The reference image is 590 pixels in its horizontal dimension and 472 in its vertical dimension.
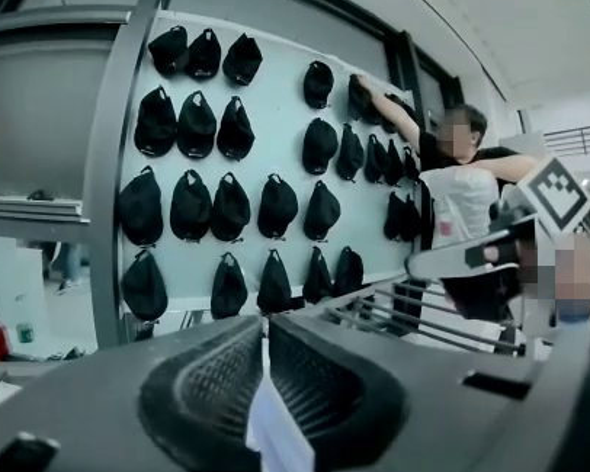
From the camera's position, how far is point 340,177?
3.492ft

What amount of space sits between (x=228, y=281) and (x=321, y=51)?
1345mm

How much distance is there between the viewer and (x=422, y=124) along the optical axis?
129.2cm

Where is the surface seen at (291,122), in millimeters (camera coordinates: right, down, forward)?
(-6, -509, 908)

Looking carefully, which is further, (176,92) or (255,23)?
(255,23)

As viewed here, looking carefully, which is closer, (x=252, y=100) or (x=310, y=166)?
(x=252, y=100)

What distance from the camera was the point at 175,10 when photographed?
2.020 feet

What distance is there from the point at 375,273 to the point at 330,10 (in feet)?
5.65

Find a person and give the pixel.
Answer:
(459, 154)

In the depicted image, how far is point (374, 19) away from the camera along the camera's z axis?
1107 millimetres

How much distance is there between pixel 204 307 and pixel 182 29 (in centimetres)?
115.3

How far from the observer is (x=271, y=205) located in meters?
0.81

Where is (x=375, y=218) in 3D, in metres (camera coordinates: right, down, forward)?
(0.449, -0.090, 1.209)

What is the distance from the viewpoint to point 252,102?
0.81 meters

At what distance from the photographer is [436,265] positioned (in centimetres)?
19.1

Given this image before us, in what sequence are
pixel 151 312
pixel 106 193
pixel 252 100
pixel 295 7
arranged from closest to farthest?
pixel 106 193
pixel 151 312
pixel 252 100
pixel 295 7

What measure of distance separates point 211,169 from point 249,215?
233mm

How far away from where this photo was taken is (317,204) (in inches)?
36.14
